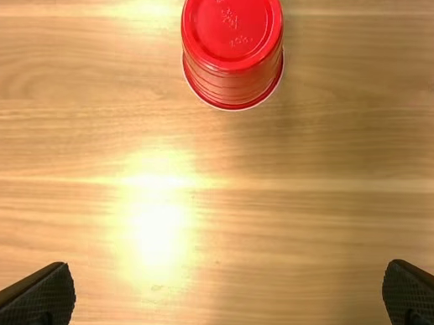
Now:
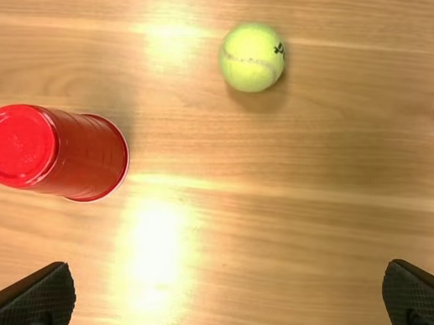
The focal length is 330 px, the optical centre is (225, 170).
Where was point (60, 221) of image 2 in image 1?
[45, 231]
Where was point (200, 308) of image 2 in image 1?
[196, 305]
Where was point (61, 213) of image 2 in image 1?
[44, 223]
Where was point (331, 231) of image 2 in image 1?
[326, 221]
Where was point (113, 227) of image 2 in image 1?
[100, 233]
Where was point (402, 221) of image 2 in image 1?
[400, 205]
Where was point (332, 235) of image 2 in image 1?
[327, 225]
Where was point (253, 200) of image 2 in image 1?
[242, 195]
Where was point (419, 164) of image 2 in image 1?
[419, 143]
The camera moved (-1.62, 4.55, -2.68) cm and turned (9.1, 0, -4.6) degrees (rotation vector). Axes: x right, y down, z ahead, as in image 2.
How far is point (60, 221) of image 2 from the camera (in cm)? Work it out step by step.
Same point in image 1: (45, 231)
Lens distortion: small
Without the rotation = (45, 231) rotated by (-9.1, 0, 4.6) degrees = (31, 272)
Parallax in y = 272 − 221 = 51 px
Pixels from centre = 272 − 170 = 102 px
Depth = (focal length × move down − pixels from centre × move ahead) ÷ parallax = (330 × 4.55 − 102 × (-2.68)) ÷ 51 = (1501.5 − (-273.36)) ÷ 51 = 1774.86 ÷ 51 = 34.8 cm
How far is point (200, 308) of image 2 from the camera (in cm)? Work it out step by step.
Same point in image 1: (196, 305)
Lens distortion: small
Without the rotation = (196, 305) rotated by (-9.1, 0, 4.6) degrees = (180, 368)
Parallax in y = 368 − 308 = 60 px
Pixels from centre = 368 − 170 = 198 px
Depth = (focal length × move down − pixels from centre × move ahead) ÷ parallax = (330 × 4.55 − 198 × (-2.68)) ÷ 60 = (1501.5 − (-530.64)) ÷ 60 = 2032.14 ÷ 60 = 33.9 cm
